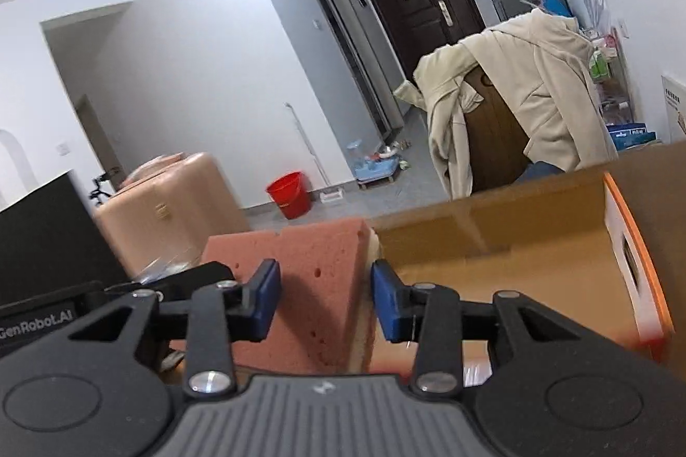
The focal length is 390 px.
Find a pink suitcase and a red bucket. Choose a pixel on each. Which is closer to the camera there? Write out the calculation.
Pink suitcase: at (168, 214), depth ~ 63.3 cm
Red bucket: at (290, 192), depth ~ 311.6 cm
Depths: 63.3 < 311.6
Answer: pink suitcase
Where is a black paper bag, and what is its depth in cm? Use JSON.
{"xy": [23, 229], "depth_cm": 40.9}
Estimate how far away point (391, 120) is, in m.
4.140
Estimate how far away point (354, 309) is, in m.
0.127
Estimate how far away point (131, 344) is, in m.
0.064
